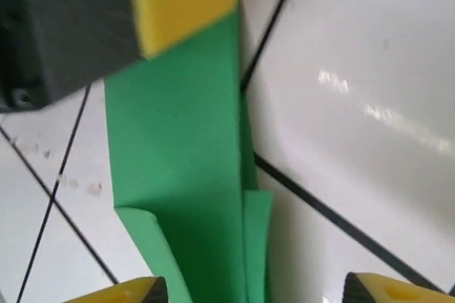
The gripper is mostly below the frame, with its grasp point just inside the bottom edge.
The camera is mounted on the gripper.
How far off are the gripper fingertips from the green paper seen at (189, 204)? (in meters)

0.084 meters.

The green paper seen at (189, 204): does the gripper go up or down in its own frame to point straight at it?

Down.

